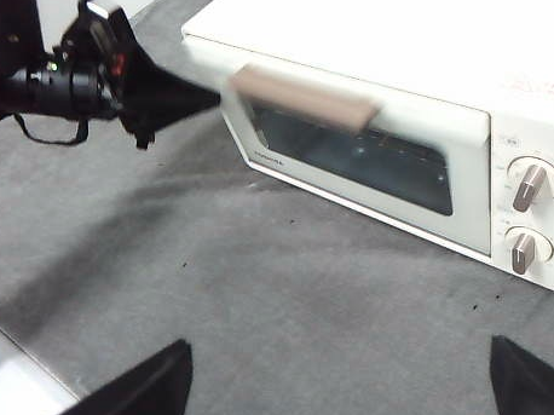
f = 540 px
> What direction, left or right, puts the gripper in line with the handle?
Left
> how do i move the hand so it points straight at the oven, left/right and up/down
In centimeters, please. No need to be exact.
Right 8 cm and up 7 cm
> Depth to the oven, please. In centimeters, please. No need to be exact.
Roughly 41 cm
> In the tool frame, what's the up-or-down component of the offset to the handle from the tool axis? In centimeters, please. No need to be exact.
Up 1 cm
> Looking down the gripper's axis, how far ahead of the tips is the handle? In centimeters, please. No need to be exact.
Roughly 32 cm
